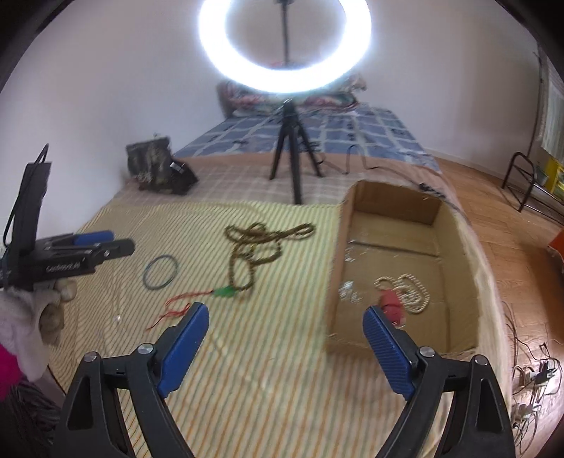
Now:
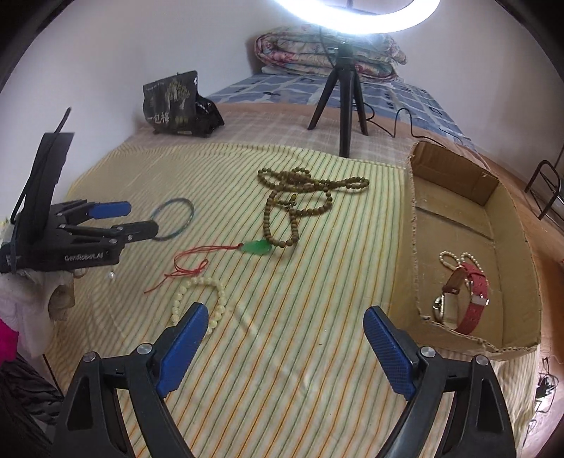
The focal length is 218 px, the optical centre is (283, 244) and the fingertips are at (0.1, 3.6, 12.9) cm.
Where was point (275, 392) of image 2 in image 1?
[242, 394]
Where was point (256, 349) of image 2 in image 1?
[227, 364]
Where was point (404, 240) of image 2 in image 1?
[334, 276]
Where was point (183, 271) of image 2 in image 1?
[173, 313]
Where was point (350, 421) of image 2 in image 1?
[300, 415]
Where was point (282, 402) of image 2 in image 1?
[247, 401]
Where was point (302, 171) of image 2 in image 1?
[259, 225]
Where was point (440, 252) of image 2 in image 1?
[375, 279]
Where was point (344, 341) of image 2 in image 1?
[290, 356]
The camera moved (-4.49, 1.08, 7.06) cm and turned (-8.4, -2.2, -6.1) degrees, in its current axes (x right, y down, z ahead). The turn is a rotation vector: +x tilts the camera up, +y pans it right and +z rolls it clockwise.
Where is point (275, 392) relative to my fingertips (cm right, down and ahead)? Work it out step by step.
Match in image 1: (242, 394)
Lens distortion: too large to triangulate
Depth ≈ 13.9 cm
Right of the camera ≈ -0.6 cm
Down from the camera ≈ 11.4 cm
From the fingertips = (right, down, depth) − fingertips = (-0.6, 11.4, 13.9) − (0.1, 3.6, 12.9) = (-0.7, 7.8, 1.0) cm
Between the fingers? no
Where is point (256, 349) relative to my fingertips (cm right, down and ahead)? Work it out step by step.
Match in image 1: (227, 364)
Lens distortion: too large to triangulate
Depth ≈ 16.1 cm
Right of the camera ≈ -2.2 cm
Down from the camera ≈ 8.5 cm
From the fingertips = (right, down, depth) − fingertips = (-2.2, 8.5, 16.1) − (0.1, 3.6, 12.9) = (-2.3, 4.9, 3.2) cm
Between the fingers? no
